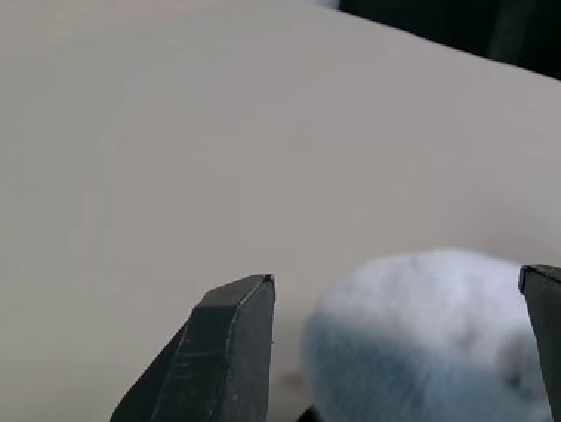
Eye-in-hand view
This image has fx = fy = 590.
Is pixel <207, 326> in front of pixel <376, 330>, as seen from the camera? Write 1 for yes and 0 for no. 1
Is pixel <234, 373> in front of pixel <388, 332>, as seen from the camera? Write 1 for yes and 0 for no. 1
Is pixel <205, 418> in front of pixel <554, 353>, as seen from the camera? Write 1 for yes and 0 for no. 1
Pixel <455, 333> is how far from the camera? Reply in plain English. The depth at pixel <455, 333> is 5.7 inches.
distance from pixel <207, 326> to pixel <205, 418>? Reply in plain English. Pixel <205, 418> lies at a distance from pixel <207, 326> of about 0.6 inches.
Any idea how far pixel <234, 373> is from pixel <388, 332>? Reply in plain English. Measured point to point, pixel <234, 373> and pixel <388, 332> are 3.4 inches apart.
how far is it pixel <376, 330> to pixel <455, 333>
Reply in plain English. The estimated distance from pixel <455, 333> to pixel <376, 330> is 0.8 inches.
